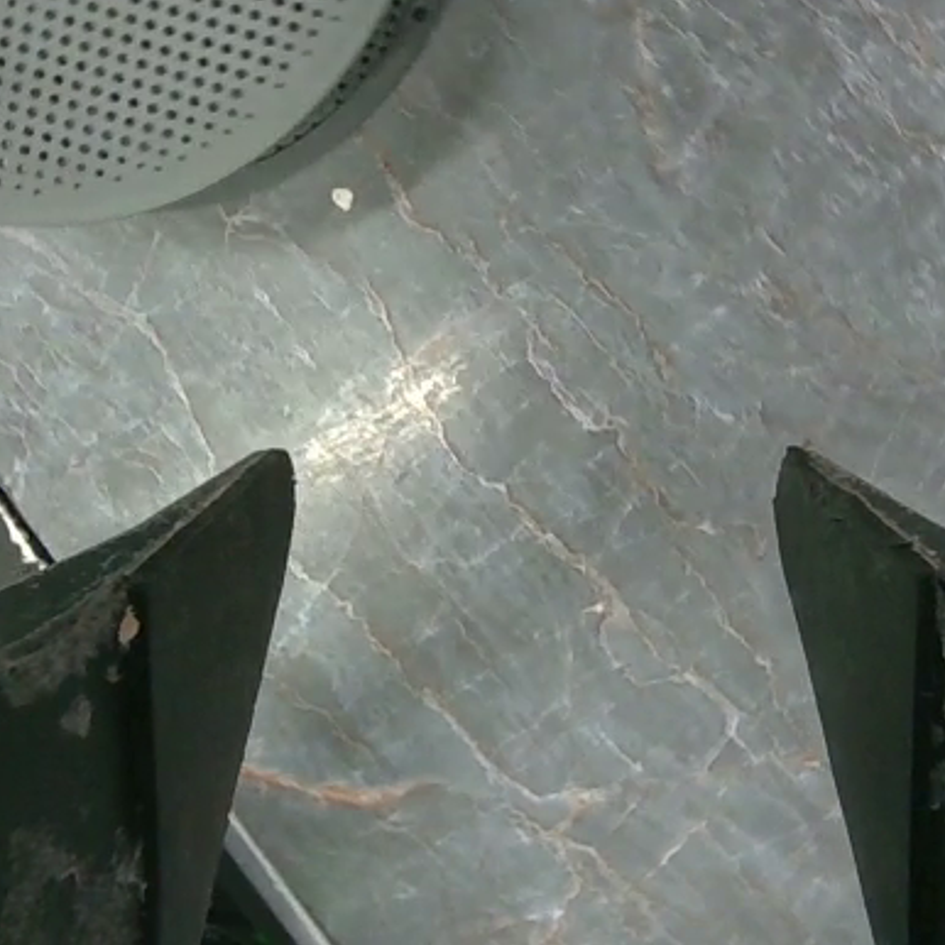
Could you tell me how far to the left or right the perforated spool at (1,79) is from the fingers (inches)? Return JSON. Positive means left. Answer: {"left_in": 4.9}
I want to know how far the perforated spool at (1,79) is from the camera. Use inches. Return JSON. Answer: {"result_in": 8.8}
